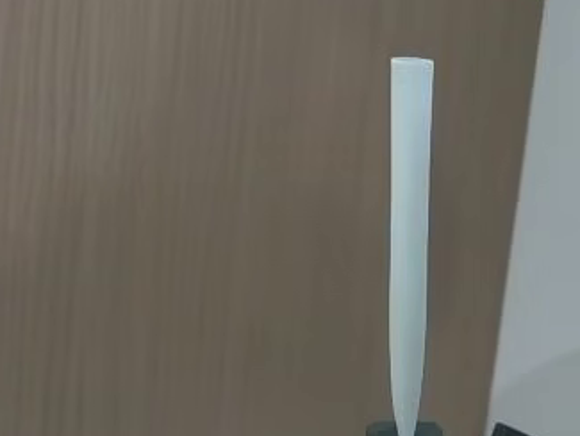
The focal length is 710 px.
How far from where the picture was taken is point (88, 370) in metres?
0.400

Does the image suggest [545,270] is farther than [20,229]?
Yes

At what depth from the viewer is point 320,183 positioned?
53.0 centimetres

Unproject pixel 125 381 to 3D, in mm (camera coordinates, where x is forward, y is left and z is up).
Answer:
(421, 96, -97)

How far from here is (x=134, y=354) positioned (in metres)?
0.423

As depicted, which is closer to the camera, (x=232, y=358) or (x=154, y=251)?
(x=154, y=251)

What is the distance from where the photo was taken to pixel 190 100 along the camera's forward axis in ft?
1.420

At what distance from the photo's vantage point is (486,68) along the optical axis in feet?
2.299

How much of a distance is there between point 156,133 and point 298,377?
22.7 cm

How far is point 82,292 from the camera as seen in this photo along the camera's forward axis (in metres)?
0.393

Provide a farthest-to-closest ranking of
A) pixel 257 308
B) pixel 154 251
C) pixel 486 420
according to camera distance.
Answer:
pixel 486 420 → pixel 257 308 → pixel 154 251

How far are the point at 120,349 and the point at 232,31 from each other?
0.203 meters

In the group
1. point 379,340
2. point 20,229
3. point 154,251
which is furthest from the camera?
point 379,340

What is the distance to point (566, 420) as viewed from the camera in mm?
758

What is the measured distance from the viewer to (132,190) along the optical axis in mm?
410

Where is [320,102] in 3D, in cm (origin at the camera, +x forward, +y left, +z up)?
(51.9, -2.3, 8.2)

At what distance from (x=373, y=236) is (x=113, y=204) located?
25.3 centimetres

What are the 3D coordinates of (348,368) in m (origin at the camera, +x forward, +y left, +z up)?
(0.591, -0.050, -0.129)

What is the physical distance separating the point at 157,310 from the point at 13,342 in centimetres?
8.9

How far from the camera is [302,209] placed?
52.0cm

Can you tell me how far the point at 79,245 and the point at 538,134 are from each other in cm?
57.2

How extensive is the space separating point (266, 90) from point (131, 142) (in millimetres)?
111

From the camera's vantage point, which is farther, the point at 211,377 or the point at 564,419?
the point at 564,419
